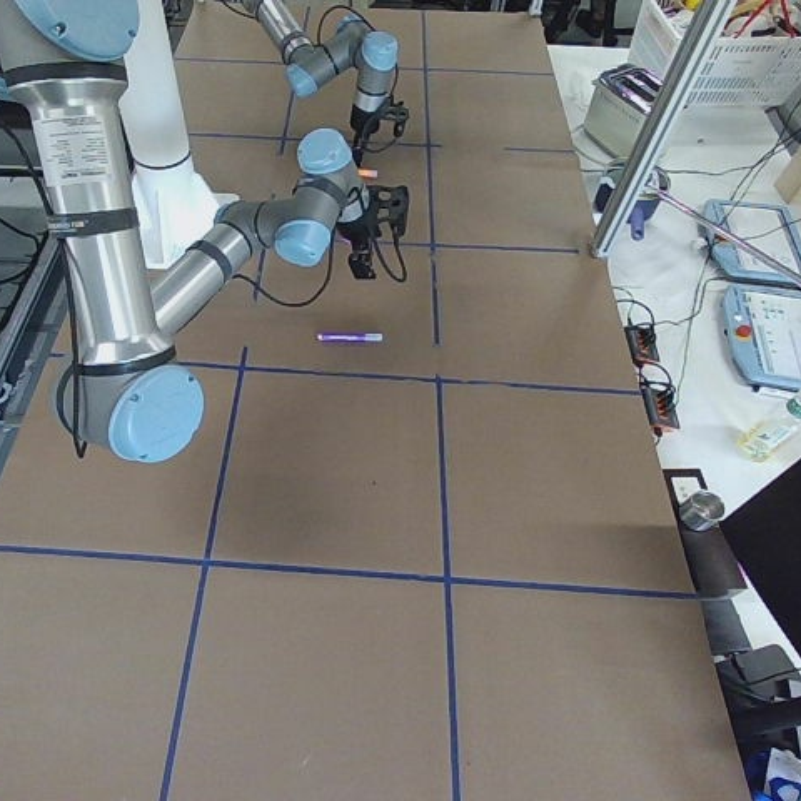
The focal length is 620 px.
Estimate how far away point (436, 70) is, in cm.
194.0
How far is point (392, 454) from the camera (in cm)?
114.1
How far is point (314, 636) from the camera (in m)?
0.957
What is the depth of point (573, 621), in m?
0.970
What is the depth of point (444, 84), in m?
1.876
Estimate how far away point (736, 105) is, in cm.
197.7
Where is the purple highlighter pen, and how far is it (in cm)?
(326, 336), 129.5 cm
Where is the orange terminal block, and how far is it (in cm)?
(658, 399), 128.7 cm
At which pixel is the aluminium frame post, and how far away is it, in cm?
(713, 25), 101.3 cm
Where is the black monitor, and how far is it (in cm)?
(798, 536), 85.3 cm
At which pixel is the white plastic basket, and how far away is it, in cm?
(761, 50), 184.0 cm
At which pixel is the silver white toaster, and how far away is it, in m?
(621, 99), 1.741 m
